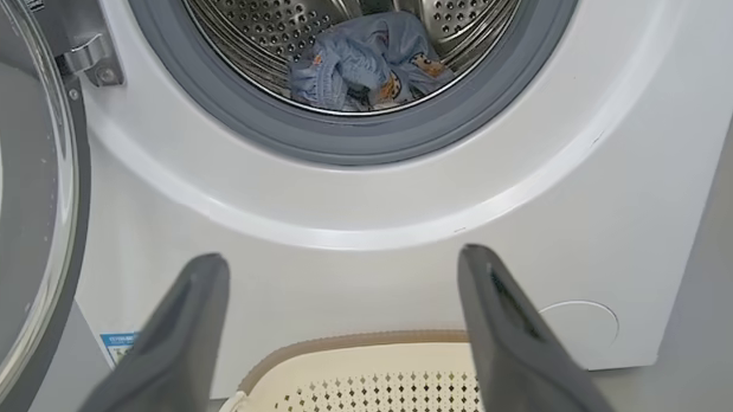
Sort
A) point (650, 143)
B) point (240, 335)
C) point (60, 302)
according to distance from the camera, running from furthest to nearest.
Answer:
point (240, 335) > point (650, 143) > point (60, 302)

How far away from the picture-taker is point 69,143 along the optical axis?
0.27m

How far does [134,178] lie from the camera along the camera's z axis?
443 mm

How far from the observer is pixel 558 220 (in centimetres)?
48.4

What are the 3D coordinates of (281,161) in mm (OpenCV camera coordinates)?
(-69, -35, 463)

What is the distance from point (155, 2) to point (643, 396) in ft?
1.90

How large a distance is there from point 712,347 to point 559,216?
301mm

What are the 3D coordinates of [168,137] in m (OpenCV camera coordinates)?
(-0.154, -0.052, 0.442)

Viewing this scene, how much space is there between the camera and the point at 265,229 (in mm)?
489

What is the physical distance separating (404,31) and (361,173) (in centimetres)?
23.5

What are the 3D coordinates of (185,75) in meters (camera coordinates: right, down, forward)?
(-0.132, -0.095, 0.412)

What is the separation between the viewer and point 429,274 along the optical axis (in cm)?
51.6

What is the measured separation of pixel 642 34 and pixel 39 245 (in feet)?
1.33

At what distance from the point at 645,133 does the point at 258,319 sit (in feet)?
1.20

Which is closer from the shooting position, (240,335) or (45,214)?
(45,214)

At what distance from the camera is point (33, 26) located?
0.24 metres

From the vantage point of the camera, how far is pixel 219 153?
1.492 ft

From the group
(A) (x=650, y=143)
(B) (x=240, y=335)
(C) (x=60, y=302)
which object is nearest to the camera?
(C) (x=60, y=302)

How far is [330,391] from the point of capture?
0.54m

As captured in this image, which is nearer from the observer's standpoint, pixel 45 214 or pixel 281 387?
pixel 45 214

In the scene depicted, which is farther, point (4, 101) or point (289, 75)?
point (289, 75)

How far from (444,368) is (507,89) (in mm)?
258

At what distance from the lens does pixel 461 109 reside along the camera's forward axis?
17.38 inches
